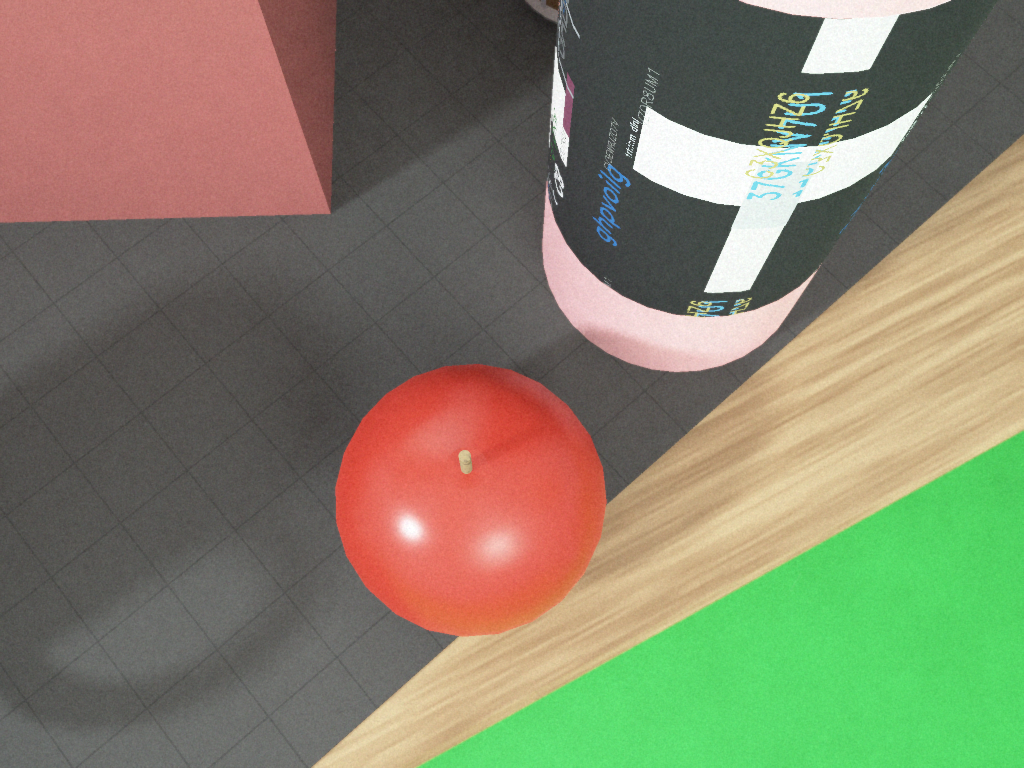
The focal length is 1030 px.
Operator: Need to know how much deeper the point at (x=328, y=155) is than the point at (x=466, y=402). [millimetres] Reply in plain English.
Robot: About 77 mm further away.
Operator: I want the one farther from the camera, the point at (x=563, y=36) or the point at (x=170, y=734). Reply in plain English.
Robot: The point at (x=170, y=734).
Operator: Please tell me the depth of the point at (x=862, y=427) as seen from the camera. [millimetres] Reply in plain English.
Robot: It's about 284 mm away.
Operator: depth of the point at (x=435, y=413)
[millimetres] Reply in plain English.
Robot: Maybe 224 mm.
Operator: What's the length of the vector from the point at (x=435, y=413) to the point at (x=466, y=402)? [millimetres] Reply in plain English.
Robot: roughly 7 mm
